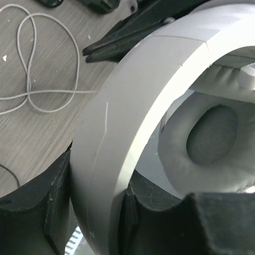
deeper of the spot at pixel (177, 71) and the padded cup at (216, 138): The padded cup at (216, 138)
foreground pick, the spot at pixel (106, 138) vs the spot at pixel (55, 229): The spot at pixel (55, 229)
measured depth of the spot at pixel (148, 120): 92mm
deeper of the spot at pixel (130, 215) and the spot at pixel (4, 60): The spot at pixel (4, 60)
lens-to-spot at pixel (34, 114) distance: 407mm
